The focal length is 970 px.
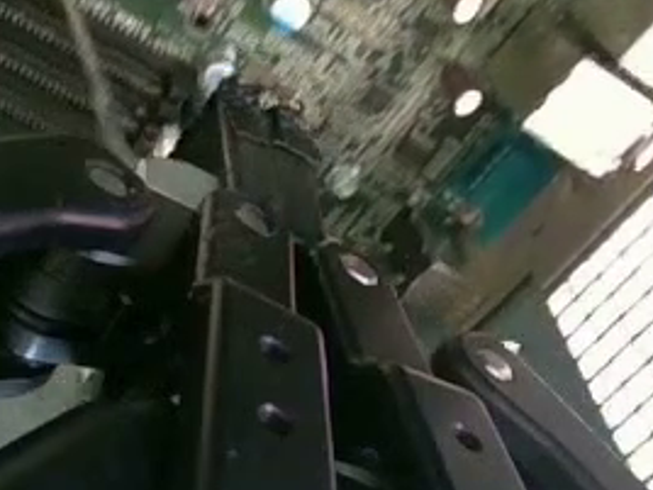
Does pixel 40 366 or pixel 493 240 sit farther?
pixel 493 240

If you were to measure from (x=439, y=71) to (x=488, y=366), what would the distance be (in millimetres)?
110

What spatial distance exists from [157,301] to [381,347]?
2.6 centimetres

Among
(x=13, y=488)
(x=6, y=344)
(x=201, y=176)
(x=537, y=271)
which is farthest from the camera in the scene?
(x=537, y=271)

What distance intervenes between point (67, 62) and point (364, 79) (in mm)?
65

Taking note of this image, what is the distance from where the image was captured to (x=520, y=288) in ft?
0.708

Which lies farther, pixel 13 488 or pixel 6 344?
pixel 6 344

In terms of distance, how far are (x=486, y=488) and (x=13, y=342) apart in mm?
52

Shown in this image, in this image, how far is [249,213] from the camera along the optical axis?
0.409ft

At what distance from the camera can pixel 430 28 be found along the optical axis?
0.210 metres

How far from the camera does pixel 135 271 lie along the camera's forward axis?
11.0 centimetres

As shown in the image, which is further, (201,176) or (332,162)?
(332,162)

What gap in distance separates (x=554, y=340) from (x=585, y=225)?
0.082 ft

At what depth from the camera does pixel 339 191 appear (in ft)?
0.749

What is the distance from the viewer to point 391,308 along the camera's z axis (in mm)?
122

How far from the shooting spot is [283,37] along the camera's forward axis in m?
0.207

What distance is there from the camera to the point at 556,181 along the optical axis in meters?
0.220

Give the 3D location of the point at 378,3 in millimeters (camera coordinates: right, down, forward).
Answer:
(11, -51, 205)

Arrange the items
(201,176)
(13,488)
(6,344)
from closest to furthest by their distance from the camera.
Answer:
(13,488)
(6,344)
(201,176)

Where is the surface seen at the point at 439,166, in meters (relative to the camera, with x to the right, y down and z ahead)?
(0.026, -0.018, 0.231)

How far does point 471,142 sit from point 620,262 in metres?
0.046

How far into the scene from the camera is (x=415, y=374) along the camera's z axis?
0.103 metres

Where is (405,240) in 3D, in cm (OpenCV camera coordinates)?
(1.8, -0.1, 22.9)
